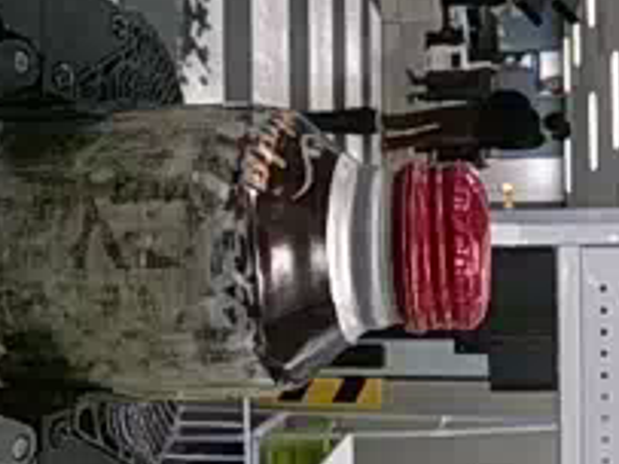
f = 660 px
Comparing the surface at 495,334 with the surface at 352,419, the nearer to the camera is the surface at 495,334.
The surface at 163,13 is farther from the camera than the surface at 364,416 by 0.4 m.
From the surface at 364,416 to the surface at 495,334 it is 0.9 m.
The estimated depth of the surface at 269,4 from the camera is 3.6 m.
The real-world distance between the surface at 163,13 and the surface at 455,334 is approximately 1.7 m.
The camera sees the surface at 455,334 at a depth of 1.4 m.
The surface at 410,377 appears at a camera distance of 2.2 m.
